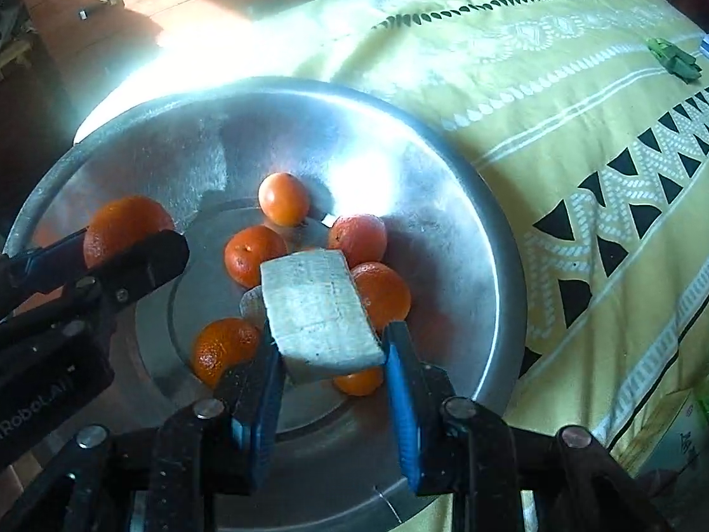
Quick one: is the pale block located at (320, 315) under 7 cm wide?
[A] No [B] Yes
B
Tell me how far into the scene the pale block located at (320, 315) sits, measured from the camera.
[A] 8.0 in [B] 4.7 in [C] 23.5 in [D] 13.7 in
B
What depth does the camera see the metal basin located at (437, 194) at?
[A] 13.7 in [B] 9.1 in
B
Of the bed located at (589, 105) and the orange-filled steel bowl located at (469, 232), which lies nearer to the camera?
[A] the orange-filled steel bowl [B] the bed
A
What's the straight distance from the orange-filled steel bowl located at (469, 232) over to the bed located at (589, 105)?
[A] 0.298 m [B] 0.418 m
A
